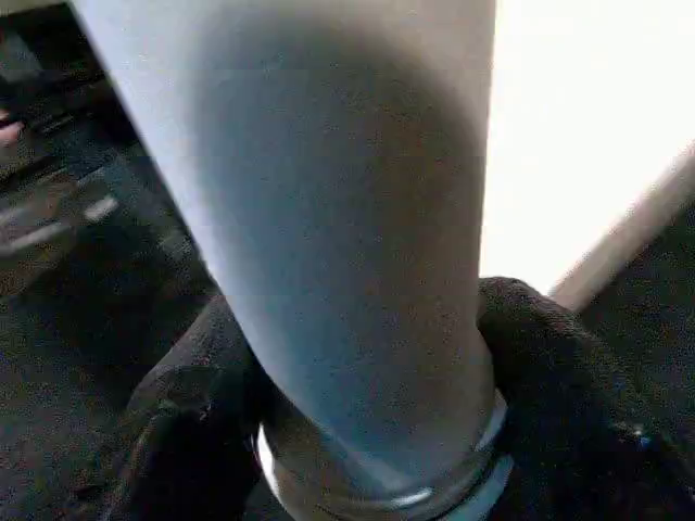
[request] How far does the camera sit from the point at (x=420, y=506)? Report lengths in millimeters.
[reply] 78 millimeters
